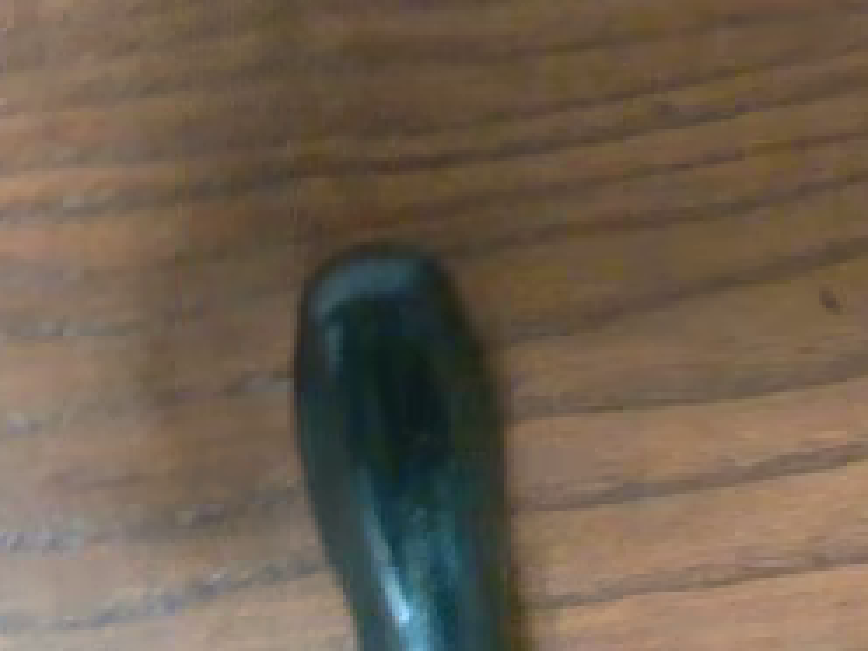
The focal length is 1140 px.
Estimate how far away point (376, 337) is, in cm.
12.8
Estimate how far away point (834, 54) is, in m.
0.148
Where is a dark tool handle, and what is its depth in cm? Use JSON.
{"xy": [393, 386], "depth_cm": 12.7}
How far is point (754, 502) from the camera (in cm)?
14.6
